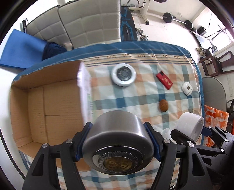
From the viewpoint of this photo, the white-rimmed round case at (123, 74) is 27 centimeters away.
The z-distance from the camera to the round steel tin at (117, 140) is 7 centimeters.
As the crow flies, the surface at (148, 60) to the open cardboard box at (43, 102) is 41 centimeters.
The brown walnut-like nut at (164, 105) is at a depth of 27 centimeters.
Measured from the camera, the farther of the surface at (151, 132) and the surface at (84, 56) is the surface at (84, 56).
